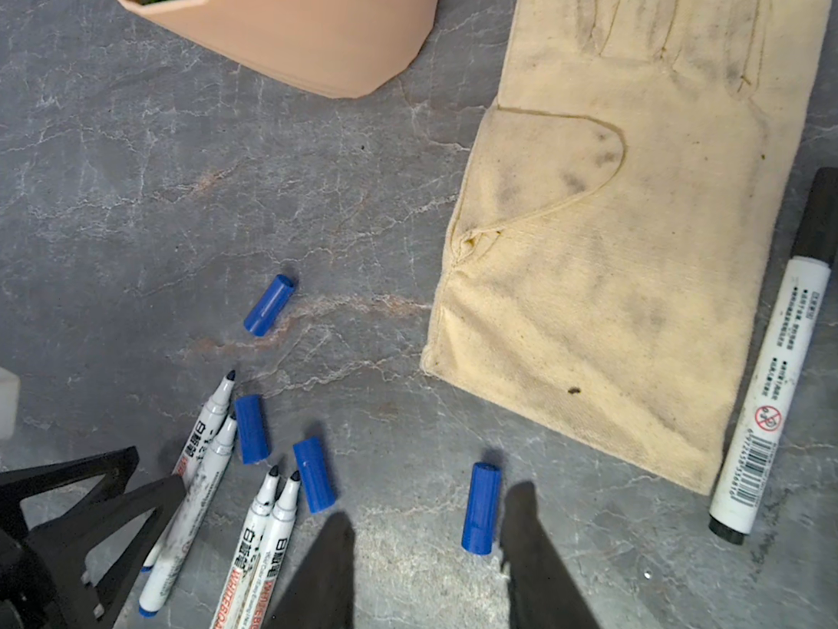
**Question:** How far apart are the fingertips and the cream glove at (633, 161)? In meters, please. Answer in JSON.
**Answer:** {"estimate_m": 0.18}

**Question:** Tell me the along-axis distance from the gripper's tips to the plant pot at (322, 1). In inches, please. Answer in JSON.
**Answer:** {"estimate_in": 7}

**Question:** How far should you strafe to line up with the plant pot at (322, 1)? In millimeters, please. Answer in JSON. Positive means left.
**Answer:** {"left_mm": 40}

